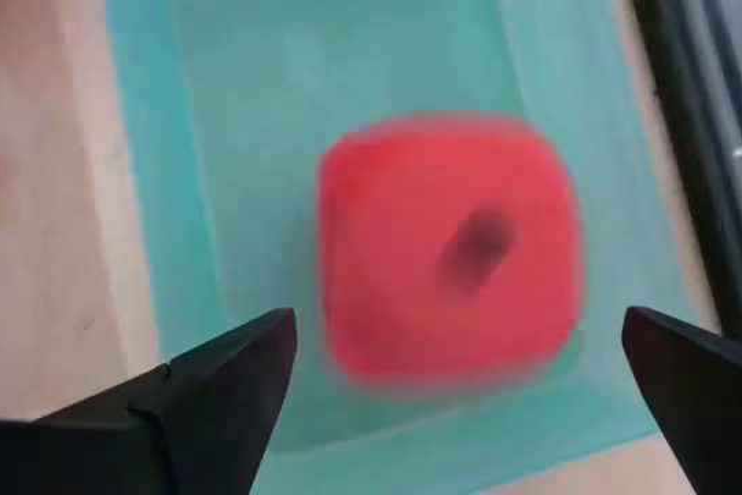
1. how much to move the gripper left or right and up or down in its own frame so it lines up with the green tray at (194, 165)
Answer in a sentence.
It's 11.3 centimeters to the left and 2.1 centimeters up in the gripper's frame.
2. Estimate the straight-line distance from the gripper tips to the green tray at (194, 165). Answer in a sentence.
The green tray at (194, 165) is 15.7 centimeters away.
